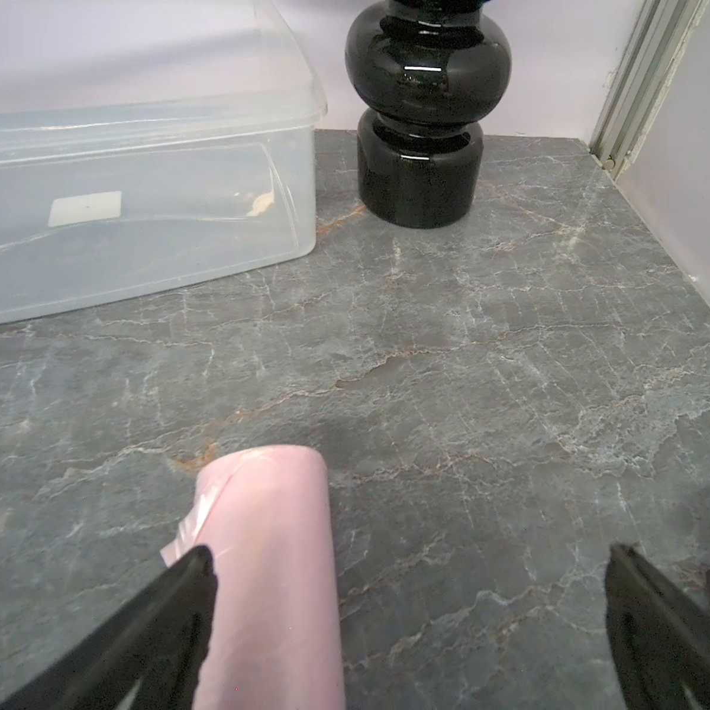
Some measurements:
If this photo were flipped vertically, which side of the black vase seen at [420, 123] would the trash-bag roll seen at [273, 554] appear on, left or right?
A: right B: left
B
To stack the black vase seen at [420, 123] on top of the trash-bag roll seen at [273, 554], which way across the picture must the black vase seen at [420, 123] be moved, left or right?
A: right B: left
B
